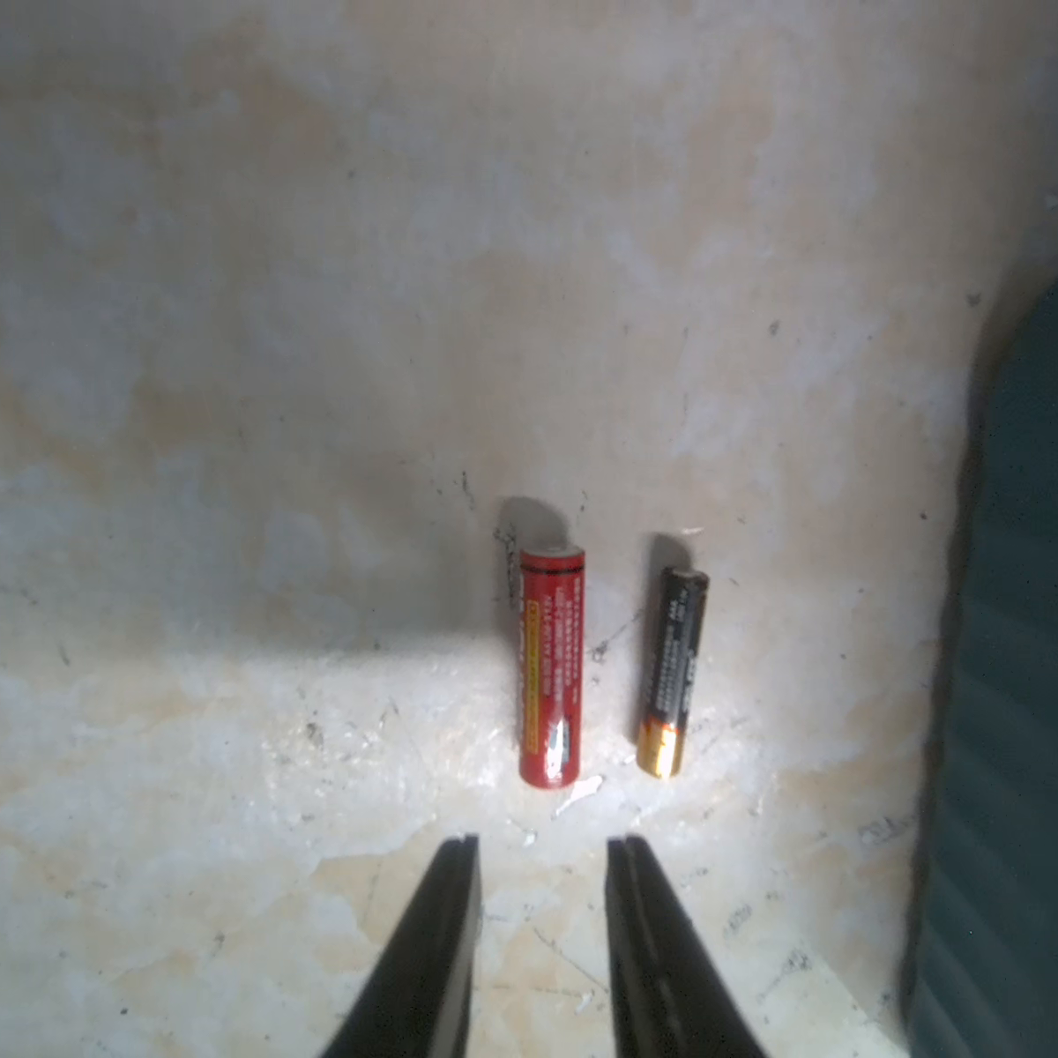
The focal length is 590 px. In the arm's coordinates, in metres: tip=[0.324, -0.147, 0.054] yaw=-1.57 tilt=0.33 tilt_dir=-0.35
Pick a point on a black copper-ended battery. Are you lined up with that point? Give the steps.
Black copper-ended battery: at (681, 582)
Going straight down, the gripper lands at: (543, 767)
Error right in the picture ≈ 0.029 m
Error up in the picture ≈ 0.036 m
Picture right, in the arm's axes = (cos(yaw), sin(yaw)) = (cos(-1.57), sin(-1.57)) = (0.001, -1.000)
Picture up, in the arm's axes = (-sin(yaw), cos(yaw)) = (1.000, 0.001)
Move = error right · picture right + error up · picture up = 0.029 · (0.001, -1.000) + 0.036 · (1.000, 0.001) = (0.036, -0.029) m
Goal = tip + move = (0.324, -0.147) + (0.036, -0.029) = (0.360, -0.176) m
Distance to move = √(0.036² + (-0.029)²) = 0.046 m
Lined up (within 0.02 m)? 0.046 ≥ 0.02, so no
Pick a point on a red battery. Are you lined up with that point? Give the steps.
Red battery: at (553, 567)
Going straight down, the gripper lands at: (543, 767)
Error right in the picture ≈ 0.002 m
Error up in the picture ≈ 0.040 m
Picture right, in the arm's axes = (cos(yaw), sin(yaw)) = (cos(-1.57), sin(-1.57)) = (0.001, -1.000)
Picture up, in the arm's axes = (-sin(yaw), cos(yaw)) = (1.000, 0.001)
Move = error right · picture right + error up · picture up = 0.002 · (0.001, -1.000) + 0.040 · (1.000, 0.001) = (0.040, -0.002) m
Goal = tip + move = (0.324, -0.147) + (0.040, -0.002) = (0.364, -0.149) m
Distance to move = √(0.040² + (-0.002)²) = 0.040 m
Lined up (within 0.02 m)? 0.040 ≥ 0.02, so no
